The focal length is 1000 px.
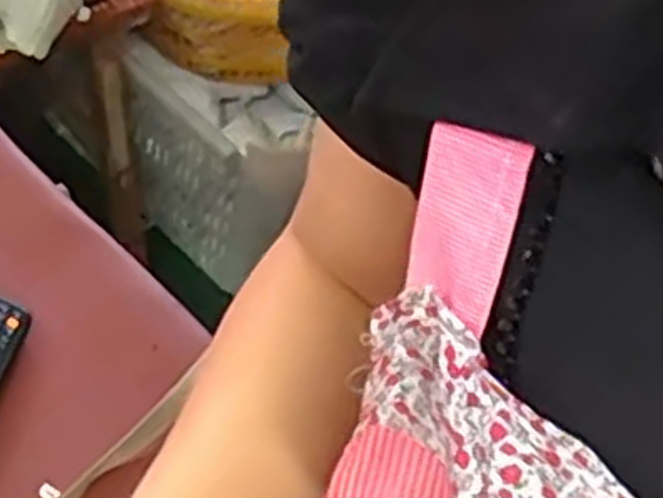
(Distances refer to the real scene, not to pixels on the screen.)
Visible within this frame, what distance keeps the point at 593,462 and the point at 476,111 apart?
3.45 inches

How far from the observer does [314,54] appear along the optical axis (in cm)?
27.3

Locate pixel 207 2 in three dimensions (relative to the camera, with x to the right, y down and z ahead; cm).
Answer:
(-15.7, -31.6, 126.1)

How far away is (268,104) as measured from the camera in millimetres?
1453

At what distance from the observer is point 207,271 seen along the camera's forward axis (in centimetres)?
155.8

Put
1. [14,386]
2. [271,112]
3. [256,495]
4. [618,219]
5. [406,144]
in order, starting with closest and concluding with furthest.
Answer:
1. [618,219]
2. [406,144]
3. [256,495]
4. [14,386]
5. [271,112]

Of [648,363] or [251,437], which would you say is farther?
[251,437]

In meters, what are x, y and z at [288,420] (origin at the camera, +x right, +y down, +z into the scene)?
(-0.020, 0.072, 0.431)

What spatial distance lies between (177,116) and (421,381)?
1116 millimetres

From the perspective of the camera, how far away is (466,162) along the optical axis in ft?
0.880

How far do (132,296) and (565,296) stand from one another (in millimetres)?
471

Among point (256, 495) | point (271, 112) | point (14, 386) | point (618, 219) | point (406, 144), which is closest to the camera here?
point (618, 219)

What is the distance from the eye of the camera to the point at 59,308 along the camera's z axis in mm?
666

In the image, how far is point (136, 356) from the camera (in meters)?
0.663

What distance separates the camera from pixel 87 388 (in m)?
0.641

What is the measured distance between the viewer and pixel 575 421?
25.7cm

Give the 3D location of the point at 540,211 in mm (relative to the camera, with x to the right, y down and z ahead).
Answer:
(49, -10, 261)

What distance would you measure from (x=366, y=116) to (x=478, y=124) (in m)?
0.030

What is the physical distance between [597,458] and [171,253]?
4.339 ft

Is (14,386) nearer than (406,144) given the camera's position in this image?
No

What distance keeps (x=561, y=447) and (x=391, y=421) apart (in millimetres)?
75

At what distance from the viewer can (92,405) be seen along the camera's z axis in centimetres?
63.7
